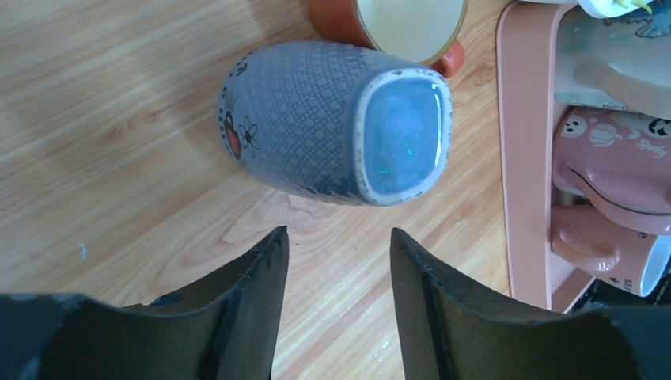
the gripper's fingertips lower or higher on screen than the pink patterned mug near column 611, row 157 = Lower
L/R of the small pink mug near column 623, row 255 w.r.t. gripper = Right
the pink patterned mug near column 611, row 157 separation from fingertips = 9.7 inches
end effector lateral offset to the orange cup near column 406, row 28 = Right by 1.1 inches
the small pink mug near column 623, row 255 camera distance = 10.7 inches
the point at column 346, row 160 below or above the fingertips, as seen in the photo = Above
